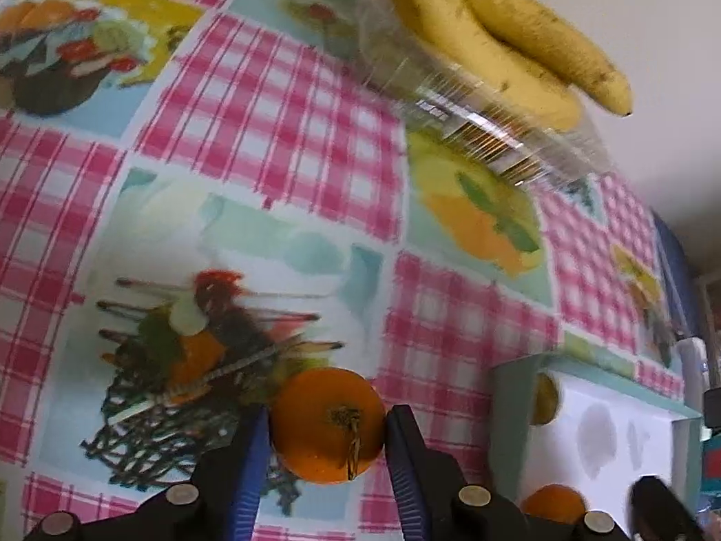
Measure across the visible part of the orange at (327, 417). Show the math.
Real span ≈ 3.4 cm
Edges: (327, 367), (327, 482)
Apparent span = 482 - 367 = 115 px
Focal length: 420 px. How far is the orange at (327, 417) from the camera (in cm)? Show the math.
Depth = focal length * real span / apparent span = 420 * 3.4 / 115 = 12.4 cm
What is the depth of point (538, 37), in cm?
20.1
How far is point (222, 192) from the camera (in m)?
0.165
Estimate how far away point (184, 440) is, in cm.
13.5
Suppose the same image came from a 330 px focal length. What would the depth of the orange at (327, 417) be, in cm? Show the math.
Depth = focal length * real span / apparent span = 330 * 3.4 / 115 = 9.8 cm
